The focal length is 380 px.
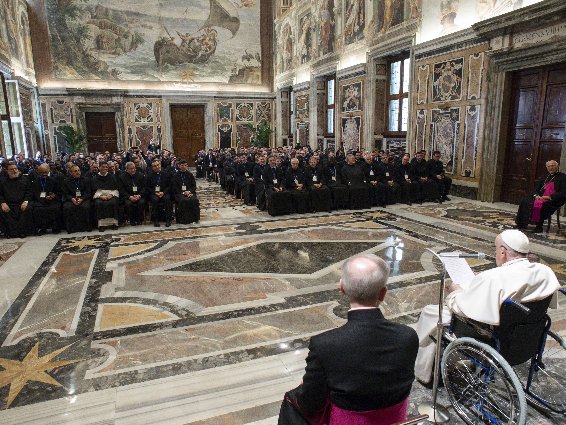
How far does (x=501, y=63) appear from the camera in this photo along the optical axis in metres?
8.61

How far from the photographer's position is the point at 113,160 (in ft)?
36.3

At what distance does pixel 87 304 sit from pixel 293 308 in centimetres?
227

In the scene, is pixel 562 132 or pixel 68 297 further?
pixel 562 132

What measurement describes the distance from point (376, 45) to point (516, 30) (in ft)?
16.8

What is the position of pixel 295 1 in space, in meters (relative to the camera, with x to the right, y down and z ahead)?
(0.61, -10.10, 18.07)

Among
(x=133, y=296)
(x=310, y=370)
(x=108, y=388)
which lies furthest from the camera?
(x=133, y=296)

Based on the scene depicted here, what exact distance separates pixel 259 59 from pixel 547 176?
57.8 ft

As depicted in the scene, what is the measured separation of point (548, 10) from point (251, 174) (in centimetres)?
783

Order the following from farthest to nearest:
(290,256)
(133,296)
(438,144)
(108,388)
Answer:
(438,144) → (290,256) → (133,296) → (108,388)

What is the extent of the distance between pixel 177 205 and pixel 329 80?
11.2m

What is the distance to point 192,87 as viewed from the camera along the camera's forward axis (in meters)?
20.5

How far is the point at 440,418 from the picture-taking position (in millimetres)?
2209

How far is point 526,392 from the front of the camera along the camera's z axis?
93.6 inches

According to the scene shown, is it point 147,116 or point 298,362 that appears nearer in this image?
point 298,362

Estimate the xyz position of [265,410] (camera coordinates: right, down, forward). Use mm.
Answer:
(-117, 1294, 2461)

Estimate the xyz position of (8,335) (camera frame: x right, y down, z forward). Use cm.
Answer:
(-256, 114, 355)

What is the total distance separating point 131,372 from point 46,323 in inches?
57.8

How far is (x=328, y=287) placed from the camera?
4.45 metres

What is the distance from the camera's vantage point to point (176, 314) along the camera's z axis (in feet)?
12.7

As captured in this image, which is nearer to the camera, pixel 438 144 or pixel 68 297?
pixel 68 297

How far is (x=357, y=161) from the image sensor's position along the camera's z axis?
32.9 feet

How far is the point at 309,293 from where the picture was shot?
4.32m
